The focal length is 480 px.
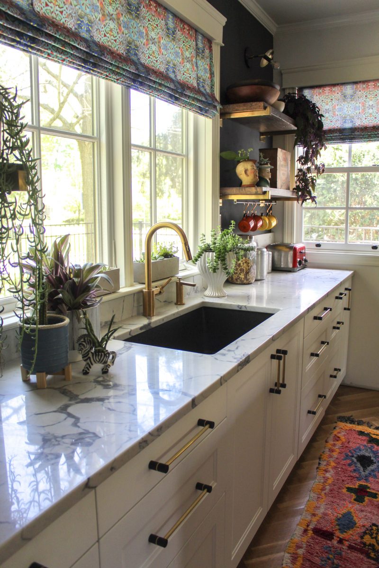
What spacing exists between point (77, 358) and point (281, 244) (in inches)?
93.2

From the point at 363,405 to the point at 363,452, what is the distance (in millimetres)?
732

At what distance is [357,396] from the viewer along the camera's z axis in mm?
3656

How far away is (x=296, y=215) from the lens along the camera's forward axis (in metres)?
3.99

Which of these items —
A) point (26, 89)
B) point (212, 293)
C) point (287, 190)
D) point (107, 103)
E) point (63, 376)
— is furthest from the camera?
point (287, 190)

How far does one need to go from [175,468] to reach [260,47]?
126 inches

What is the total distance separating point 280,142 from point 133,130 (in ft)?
6.64

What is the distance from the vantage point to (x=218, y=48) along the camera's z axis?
2727 mm

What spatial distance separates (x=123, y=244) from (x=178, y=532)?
4.01 ft

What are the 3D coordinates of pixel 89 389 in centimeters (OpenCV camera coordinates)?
(-27, 29, 130)

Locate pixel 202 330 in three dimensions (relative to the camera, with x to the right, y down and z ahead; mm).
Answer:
(64, 234, 2418)

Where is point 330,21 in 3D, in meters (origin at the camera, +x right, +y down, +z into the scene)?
(1.04, -1.94, 3.53)

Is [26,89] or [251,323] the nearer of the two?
[26,89]

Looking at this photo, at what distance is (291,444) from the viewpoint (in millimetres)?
2367

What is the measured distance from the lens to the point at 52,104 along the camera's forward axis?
1771mm

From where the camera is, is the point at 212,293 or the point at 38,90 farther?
the point at 212,293

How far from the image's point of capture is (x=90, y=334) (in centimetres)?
146

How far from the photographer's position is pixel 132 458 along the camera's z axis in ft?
3.37

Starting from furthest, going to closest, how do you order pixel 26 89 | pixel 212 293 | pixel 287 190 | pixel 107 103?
1. pixel 287 190
2. pixel 212 293
3. pixel 107 103
4. pixel 26 89

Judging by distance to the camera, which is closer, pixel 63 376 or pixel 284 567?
pixel 63 376

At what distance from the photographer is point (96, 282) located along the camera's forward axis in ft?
5.02

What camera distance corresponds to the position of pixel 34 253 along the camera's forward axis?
1256mm

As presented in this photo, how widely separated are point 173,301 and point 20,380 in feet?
3.78
